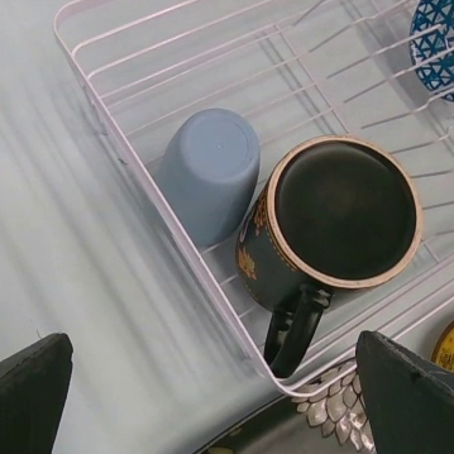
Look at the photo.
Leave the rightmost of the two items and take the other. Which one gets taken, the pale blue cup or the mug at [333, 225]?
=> the pale blue cup
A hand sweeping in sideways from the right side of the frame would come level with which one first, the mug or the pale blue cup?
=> the mug
